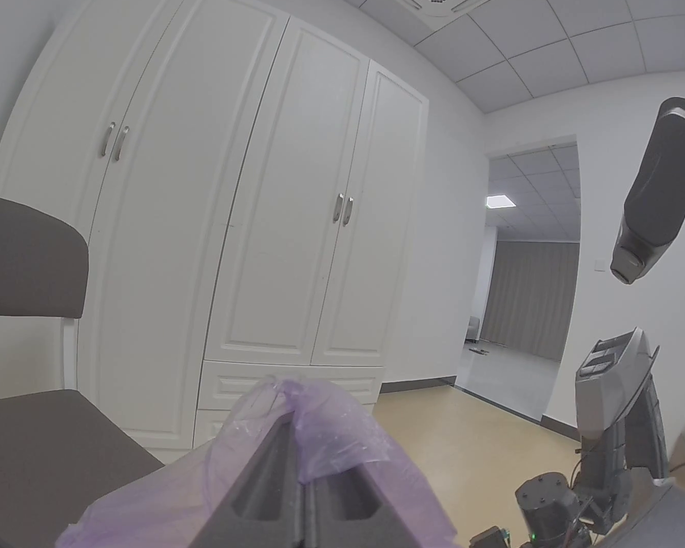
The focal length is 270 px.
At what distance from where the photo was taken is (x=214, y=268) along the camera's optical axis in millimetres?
751

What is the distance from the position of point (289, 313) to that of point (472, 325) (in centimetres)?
567.9

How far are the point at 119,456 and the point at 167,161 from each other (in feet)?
2.46

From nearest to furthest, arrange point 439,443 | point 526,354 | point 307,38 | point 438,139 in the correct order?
1. point 307,38
2. point 439,443
3. point 438,139
4. point 526,354

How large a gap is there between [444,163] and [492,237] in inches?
186.89

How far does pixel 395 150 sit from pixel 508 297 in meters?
5.79

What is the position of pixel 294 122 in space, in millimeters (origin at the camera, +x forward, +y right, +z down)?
(852, -157, -537)

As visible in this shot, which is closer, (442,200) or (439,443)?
(439,443)

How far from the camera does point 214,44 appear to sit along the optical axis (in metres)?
0.66

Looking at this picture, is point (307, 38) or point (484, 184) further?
point (484, 184)

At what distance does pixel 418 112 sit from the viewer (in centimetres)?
119.1

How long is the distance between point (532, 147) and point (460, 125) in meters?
0.76

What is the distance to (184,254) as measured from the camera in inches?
27.47

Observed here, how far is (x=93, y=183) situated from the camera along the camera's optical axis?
1.716ft

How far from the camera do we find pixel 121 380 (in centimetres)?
60.4

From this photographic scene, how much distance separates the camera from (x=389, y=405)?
1.78 meters

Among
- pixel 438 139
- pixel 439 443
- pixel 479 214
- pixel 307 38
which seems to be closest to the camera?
pixel 307 38

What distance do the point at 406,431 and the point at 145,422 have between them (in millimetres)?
1365

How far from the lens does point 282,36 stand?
786 millimetres

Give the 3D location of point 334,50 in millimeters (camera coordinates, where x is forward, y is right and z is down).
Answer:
(912, 0, -928)

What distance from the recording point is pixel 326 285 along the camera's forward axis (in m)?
0.98

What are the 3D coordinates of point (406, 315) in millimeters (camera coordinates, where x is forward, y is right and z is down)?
(2036, 494, 315)

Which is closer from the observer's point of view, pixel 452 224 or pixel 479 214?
pixel 452 224
